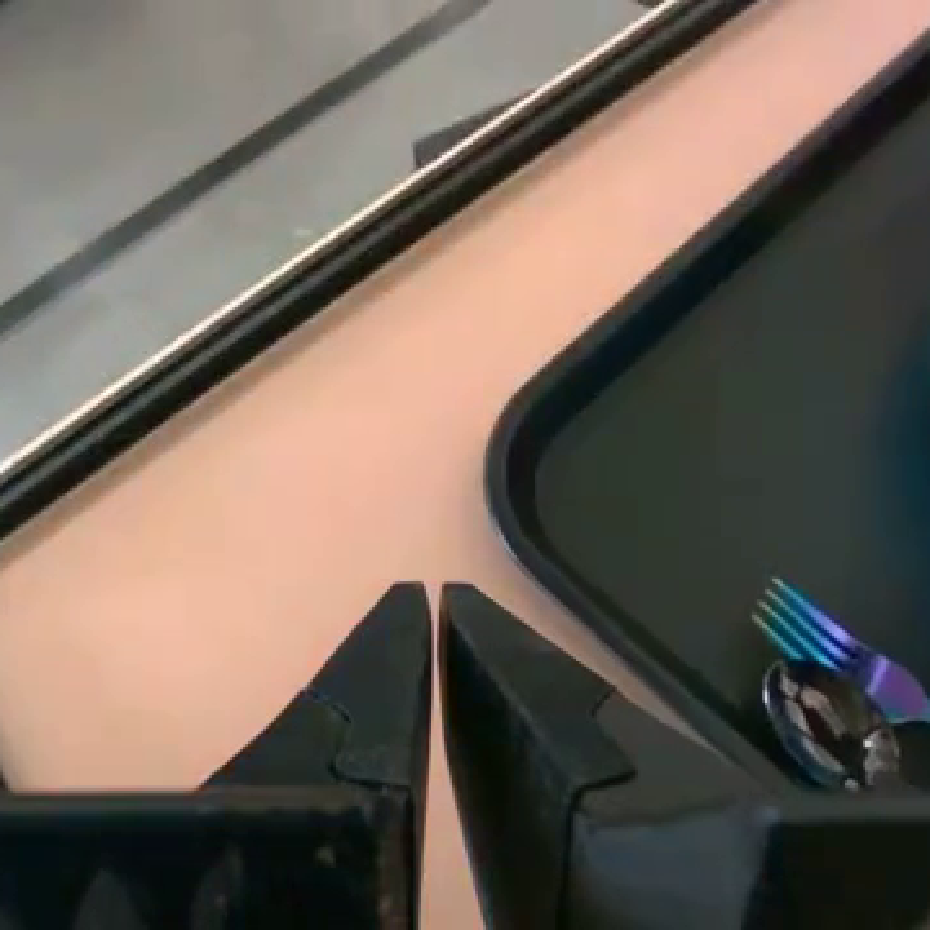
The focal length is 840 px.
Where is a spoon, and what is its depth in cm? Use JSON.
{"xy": [833, 732], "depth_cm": 28.6}
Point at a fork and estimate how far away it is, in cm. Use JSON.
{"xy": [794, 621], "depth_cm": 31.6}
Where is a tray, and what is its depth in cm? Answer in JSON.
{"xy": [719, 455], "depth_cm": 35.4}
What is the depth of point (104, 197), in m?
1.85
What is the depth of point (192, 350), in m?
0.42
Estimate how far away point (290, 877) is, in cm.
3.5
